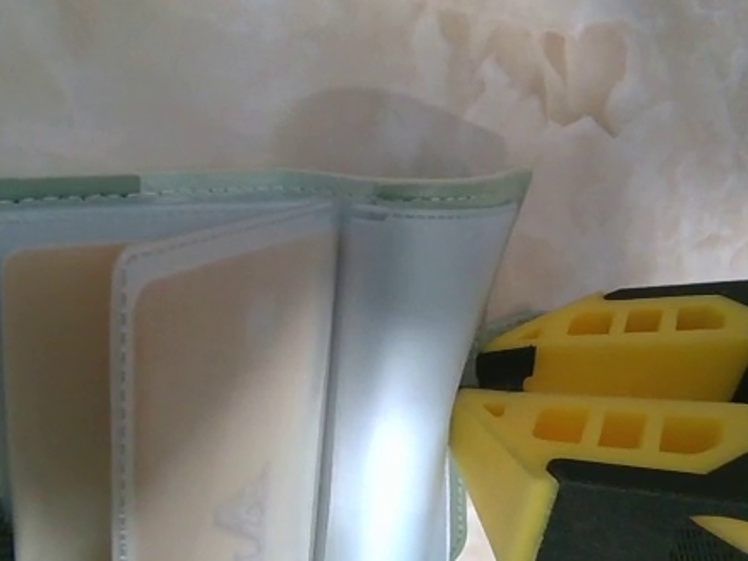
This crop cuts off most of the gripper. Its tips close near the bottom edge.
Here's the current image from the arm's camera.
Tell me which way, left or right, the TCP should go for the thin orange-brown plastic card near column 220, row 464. left
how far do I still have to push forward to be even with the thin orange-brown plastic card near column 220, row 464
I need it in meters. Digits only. 0.022
